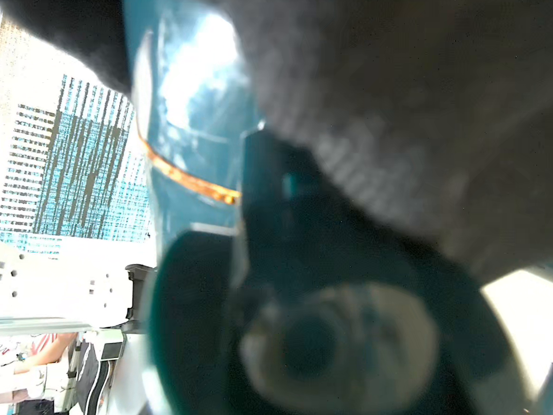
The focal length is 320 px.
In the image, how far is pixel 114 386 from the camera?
815mm

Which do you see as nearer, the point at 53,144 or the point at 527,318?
the point at 527,318

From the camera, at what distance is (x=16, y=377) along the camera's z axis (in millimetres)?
1108

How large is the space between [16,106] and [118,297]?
0.432 metres

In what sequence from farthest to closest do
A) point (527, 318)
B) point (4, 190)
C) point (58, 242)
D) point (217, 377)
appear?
point (58, 242) > point (4, 190) > point (527, 318) > point (217, 377)

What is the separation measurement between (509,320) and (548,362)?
1.06 inches

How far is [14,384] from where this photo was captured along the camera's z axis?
43.32 inches

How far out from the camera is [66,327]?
0.382 meters

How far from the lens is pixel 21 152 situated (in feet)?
1.936

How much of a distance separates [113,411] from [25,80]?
2.437 feet

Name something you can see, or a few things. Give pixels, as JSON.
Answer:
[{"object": "black fabric", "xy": [443, 58]}, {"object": "teal barrel", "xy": [197, 132]}]

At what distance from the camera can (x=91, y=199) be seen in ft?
2.279

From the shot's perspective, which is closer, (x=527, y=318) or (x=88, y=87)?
(x=527, y=318)

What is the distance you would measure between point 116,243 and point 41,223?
168mm

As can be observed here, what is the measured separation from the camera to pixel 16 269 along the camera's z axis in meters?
0.293

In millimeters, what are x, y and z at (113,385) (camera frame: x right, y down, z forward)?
(-427, 431, 816)

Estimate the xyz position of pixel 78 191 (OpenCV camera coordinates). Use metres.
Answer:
(-0.443, -0.034, 0.675)

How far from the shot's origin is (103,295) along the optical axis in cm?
39.0
